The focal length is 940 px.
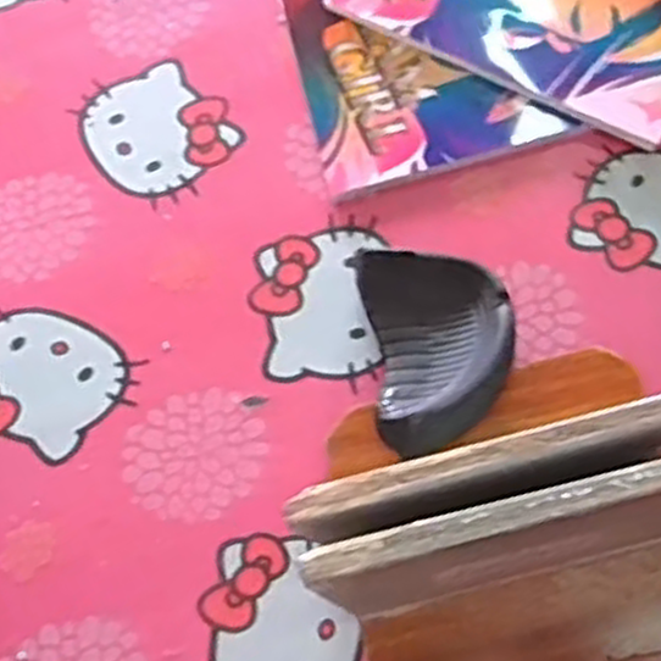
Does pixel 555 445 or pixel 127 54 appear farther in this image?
pixel 127 54

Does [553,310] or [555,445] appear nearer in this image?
[555,445]

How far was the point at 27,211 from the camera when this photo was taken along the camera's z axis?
523 mm

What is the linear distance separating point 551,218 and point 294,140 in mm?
143

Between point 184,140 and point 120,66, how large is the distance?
0.065 m

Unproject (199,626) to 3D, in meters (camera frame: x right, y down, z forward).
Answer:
(-0.057, 0.130, 0.423)

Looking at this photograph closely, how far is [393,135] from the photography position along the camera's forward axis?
48.8cm

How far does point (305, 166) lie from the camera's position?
1.635ft

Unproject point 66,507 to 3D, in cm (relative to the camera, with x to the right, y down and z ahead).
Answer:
(-12.1, 8.3, 45.7)

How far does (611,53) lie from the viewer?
0.475 m

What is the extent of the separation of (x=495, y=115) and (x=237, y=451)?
0.708 feet

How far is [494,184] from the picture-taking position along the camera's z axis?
473 millimetres

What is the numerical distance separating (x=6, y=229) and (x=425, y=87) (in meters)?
0.231

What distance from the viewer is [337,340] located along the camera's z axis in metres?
0.460

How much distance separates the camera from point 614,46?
475 millimetres

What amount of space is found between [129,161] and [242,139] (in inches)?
2.39

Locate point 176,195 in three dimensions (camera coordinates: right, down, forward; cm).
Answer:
(-7.9, -7.0, 51.0)

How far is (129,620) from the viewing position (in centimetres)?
43.1

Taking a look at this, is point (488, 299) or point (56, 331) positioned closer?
point (488, 299)

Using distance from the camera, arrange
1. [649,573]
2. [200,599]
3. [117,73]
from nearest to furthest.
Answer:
[649,573] < [200,599] < [117,73]

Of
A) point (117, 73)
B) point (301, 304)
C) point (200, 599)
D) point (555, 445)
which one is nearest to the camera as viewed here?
point (555, 445)

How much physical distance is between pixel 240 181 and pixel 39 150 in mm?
114

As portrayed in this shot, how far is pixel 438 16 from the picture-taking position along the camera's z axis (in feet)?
1.658
